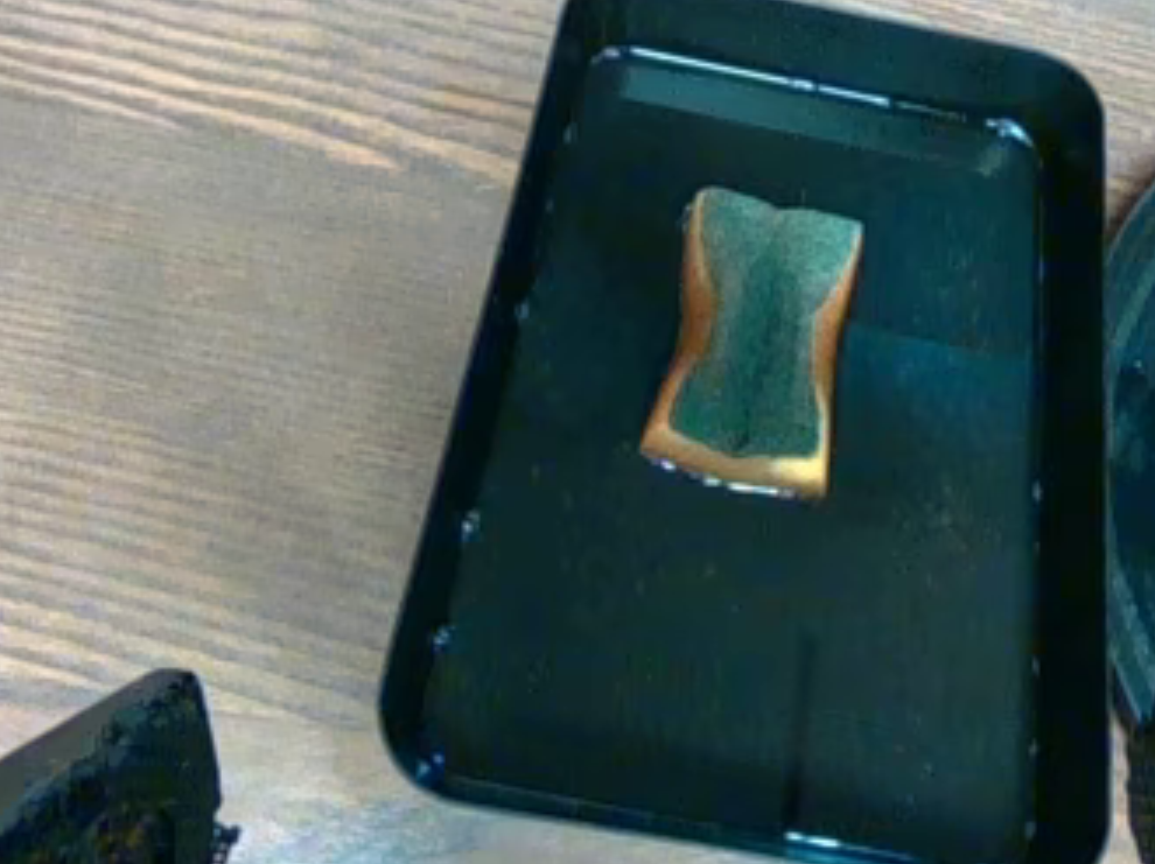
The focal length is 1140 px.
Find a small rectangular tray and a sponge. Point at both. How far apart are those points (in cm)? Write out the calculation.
Small rectangular tray: pixel (775, 676), depth ≈ 32.7 cm
Sponge: pixel (743, 407), depth ≈ 33.2 cm
Offset across the image ≈ 7.8 cm
Depth offset = 33.2 − 32.7 = 0.5 cm
Straight-line distance = √(offset across the image² + depth offset²) = √(7.8² + 0.5²) = 7.8 cm
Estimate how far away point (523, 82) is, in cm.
40.9
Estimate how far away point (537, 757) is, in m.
0.310
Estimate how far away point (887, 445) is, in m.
0.361
